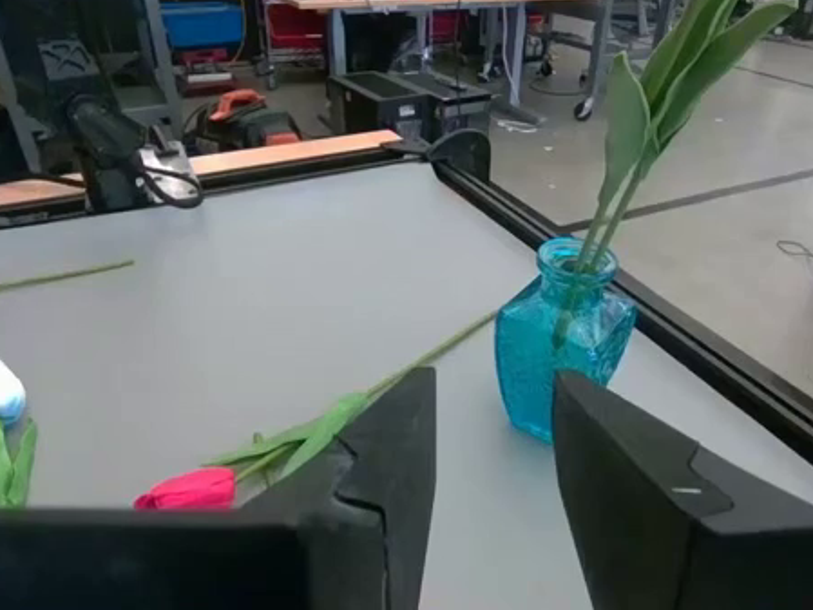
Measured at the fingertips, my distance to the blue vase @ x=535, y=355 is 236 millimeters.
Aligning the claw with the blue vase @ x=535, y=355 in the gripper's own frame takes 42 millimeters to the right and 101 millimeters down.
